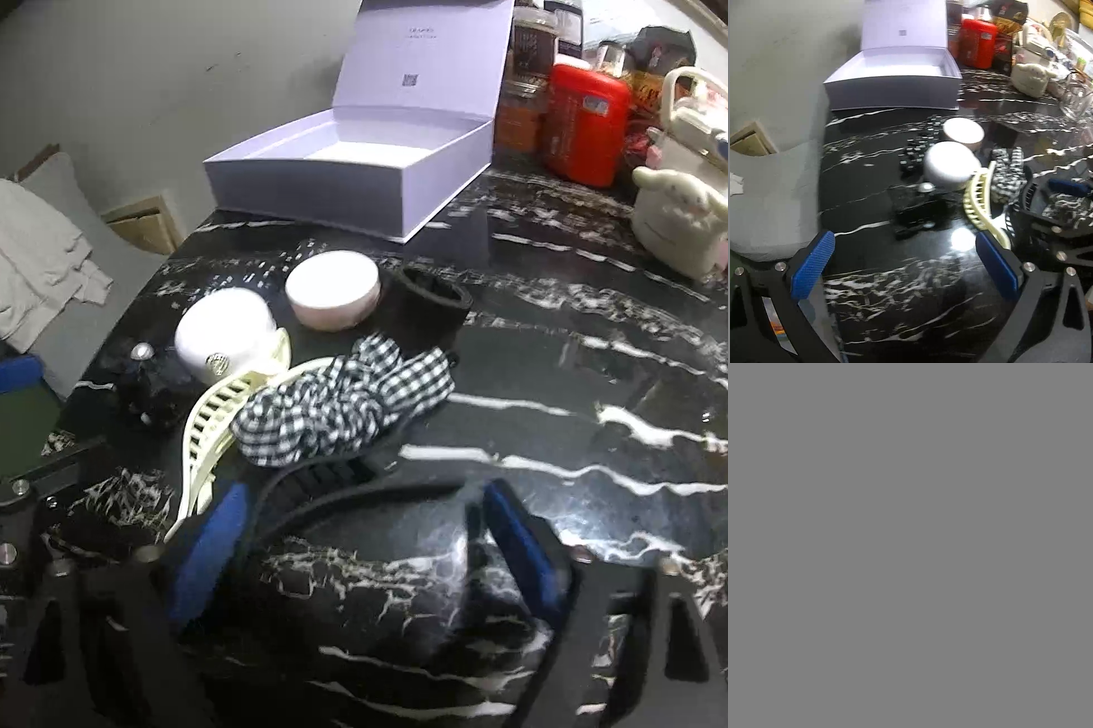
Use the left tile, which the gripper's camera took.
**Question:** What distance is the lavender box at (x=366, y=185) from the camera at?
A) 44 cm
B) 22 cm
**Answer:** B) 22 cm

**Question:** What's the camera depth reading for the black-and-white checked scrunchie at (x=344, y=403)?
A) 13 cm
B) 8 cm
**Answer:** A) 13 cm

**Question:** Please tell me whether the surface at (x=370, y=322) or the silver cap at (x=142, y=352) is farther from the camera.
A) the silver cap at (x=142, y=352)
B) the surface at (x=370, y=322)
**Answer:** B) the surface at (x=370, y=322)

